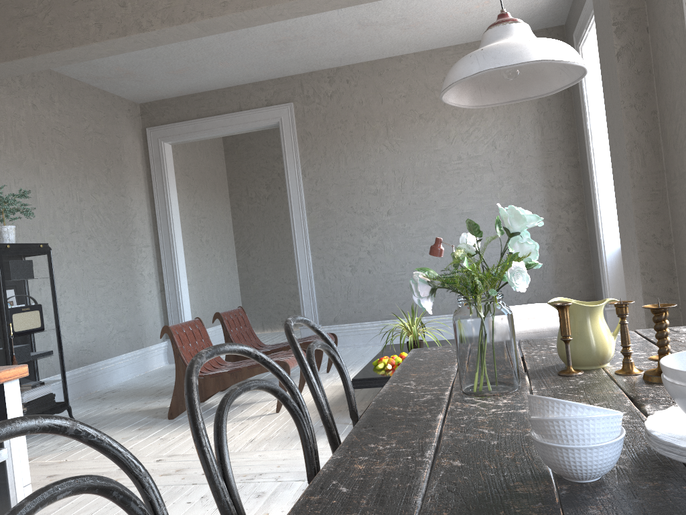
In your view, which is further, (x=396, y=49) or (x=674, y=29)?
(x=396, y=49)

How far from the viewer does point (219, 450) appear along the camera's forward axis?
1023 mm

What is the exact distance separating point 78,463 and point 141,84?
4.57 meters

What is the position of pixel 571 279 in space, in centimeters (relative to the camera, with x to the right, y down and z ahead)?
(222, 25, 649)

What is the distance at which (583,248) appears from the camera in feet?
21.2

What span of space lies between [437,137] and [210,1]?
3322 mm

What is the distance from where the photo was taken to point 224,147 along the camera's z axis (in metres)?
9.79

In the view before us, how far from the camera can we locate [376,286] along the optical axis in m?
6.93

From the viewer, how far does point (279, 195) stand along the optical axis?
9.62 meters

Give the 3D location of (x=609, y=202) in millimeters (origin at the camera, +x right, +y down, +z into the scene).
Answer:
(2259, -512, 5569)

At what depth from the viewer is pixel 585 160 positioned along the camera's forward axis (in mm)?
6133

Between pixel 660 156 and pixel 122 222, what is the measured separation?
5.71m

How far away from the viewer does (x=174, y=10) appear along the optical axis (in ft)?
13.3

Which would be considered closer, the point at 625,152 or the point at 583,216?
the point at 625,152

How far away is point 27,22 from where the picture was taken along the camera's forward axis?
430 centimetres

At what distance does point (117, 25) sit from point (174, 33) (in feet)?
1.28

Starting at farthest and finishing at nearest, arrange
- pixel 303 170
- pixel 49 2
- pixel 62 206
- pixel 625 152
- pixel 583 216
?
pixel 303 170 > pixel 583 216 > pixel 62 206 > pixel 49 2 > pixel 625 152

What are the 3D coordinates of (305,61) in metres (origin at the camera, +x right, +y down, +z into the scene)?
(-0.70, -2.19, 6.64)

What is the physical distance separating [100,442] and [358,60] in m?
6.52

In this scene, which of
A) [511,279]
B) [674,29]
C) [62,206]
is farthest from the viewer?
[62,206]

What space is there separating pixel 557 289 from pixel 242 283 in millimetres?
5287

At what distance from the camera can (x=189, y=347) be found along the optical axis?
4.61 metres
